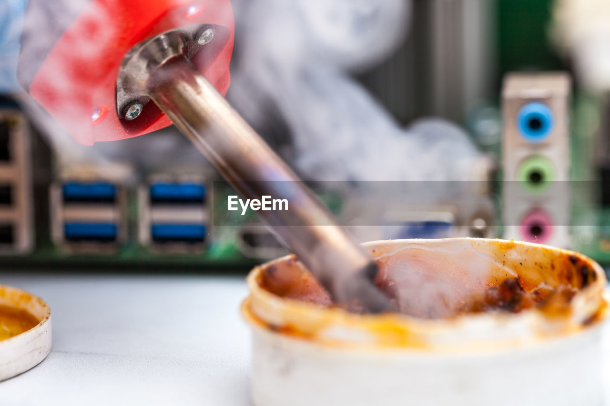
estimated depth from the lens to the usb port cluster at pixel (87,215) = 0.17 m
